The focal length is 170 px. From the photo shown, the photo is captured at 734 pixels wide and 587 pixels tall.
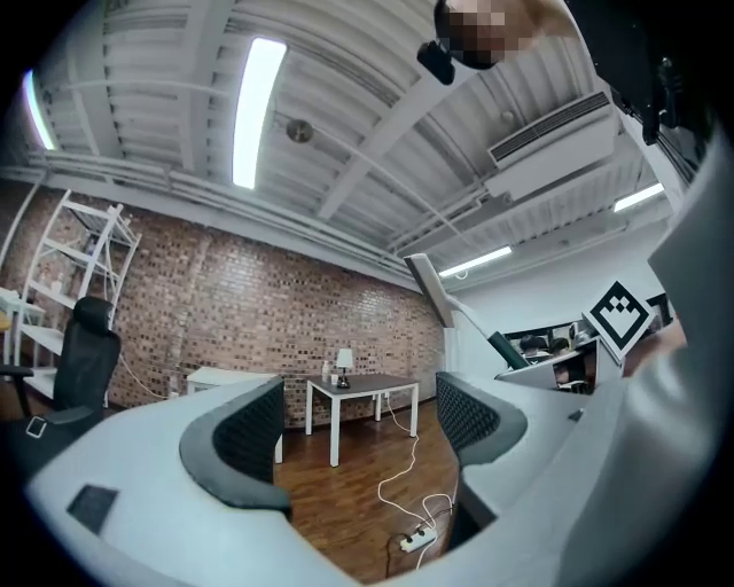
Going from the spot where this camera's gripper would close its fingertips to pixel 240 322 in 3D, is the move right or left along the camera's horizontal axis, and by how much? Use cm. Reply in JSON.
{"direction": "left", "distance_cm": 142.7}

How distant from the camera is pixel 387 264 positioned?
2935 mm

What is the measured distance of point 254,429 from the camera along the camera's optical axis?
6.6 centimetres

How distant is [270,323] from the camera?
1919 millimetres

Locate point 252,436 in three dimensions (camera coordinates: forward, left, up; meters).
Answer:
(0.065, 0.058, -0.076)

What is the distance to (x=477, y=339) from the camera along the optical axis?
11.057ft

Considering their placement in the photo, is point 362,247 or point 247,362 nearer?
point 247,362

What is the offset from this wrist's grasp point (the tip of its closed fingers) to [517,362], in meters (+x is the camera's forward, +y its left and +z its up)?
(0.054, -0.183, -0.036)

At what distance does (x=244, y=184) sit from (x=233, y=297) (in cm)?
123.8

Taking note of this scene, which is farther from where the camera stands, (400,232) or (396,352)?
(396,352)

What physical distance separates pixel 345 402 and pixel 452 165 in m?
3.34

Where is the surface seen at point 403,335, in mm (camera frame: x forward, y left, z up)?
(3253, -749, -859)

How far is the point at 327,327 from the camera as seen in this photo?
237.1 centimetres

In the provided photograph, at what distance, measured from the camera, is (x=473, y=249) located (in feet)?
10.07

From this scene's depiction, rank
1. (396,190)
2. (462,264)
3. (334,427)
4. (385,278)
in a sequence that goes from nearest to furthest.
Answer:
(334,427)
(396,190)
(462,264)
(385,278)

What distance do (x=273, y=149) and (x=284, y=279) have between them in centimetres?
157.2

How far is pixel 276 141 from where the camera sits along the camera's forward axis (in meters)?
1.36

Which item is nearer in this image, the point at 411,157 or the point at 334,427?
the point at 334,427

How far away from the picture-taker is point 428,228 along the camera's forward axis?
8.098ft

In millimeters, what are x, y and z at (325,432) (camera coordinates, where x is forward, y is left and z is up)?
(1851, 514, -1850)

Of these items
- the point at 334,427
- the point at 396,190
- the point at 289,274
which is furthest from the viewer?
the point at 289,274

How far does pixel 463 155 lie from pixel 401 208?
105.9cm

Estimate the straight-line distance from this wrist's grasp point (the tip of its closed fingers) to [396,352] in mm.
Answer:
3159

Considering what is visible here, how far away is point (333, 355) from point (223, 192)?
96.34 inches

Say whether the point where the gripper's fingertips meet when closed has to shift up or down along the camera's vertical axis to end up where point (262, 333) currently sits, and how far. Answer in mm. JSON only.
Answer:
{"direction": "down", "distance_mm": 441}

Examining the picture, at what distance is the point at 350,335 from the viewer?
2560 millimetres

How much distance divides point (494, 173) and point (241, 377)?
3392 mm
